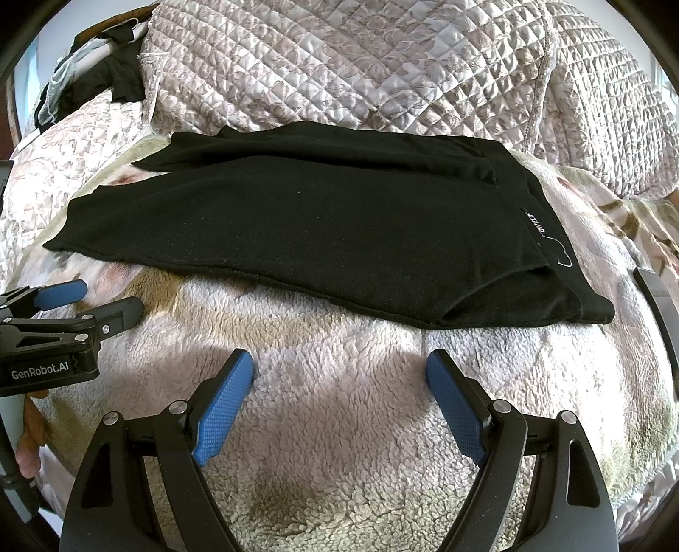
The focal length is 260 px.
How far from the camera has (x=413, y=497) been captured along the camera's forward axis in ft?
0.23

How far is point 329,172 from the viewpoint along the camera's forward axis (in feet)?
0.77

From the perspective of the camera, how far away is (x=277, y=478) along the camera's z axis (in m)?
0.08

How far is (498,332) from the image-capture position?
0.12m

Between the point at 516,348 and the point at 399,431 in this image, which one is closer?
the point at 399,431

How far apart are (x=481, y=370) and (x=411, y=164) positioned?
21.9 centimetres

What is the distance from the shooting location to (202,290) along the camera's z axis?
0.14 metres

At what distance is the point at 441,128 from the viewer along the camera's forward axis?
366 mm

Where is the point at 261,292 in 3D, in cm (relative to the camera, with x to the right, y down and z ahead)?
(-4.3, 0.4, 14.2)

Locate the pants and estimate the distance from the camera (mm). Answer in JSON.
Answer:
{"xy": [323, 229], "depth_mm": 168}

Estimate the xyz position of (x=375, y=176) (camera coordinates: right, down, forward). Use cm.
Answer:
(3.6, -10.4, 23.2)

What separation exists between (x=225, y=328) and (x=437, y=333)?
4.23 inches

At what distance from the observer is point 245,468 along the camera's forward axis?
3.13 inches

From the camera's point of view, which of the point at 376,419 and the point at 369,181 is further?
the point at 369,181

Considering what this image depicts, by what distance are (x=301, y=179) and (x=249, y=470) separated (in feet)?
0.73

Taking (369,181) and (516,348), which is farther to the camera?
(369,181)

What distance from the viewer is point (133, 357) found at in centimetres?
10.7

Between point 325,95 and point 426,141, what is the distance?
0.19m
